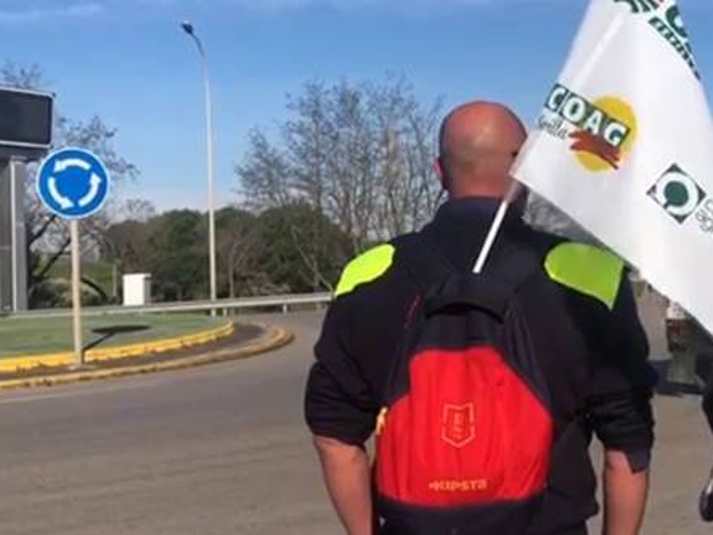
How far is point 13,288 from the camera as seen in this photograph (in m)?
34.1

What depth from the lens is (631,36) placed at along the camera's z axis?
8.58 ft

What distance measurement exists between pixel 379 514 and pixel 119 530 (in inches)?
207

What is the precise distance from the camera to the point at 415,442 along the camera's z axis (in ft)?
8.11

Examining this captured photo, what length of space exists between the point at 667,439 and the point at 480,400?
8467 mm

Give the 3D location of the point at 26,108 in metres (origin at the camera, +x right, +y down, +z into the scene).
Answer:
(-8.82, -4.28, 34.40)

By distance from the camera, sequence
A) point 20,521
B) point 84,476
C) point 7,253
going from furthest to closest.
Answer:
point 7,253
point 84,476
point 20,521

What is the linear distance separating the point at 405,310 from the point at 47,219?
44.0 metres

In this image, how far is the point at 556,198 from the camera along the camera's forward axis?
98.4 inches

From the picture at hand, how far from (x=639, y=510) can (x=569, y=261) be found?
23.2 inches

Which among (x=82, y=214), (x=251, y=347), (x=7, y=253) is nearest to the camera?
(x=82, y=214)

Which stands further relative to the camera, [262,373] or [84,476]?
[262,373]

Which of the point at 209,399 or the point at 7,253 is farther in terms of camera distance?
the point at 7,253

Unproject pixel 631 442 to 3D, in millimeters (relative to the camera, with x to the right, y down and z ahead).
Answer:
(604, 385, 2681)

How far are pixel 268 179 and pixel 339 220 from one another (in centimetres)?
298

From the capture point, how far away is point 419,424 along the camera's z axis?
2467mm

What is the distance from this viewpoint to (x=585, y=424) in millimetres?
2730

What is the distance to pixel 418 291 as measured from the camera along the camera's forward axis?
8.60 ft

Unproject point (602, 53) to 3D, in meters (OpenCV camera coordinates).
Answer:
(0.53, -0.46, 2.62)

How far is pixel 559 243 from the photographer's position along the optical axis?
8.83 ft

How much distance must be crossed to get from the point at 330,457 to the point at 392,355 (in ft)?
1.06

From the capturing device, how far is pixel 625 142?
2.56m

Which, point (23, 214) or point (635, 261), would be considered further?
point (23, 214)
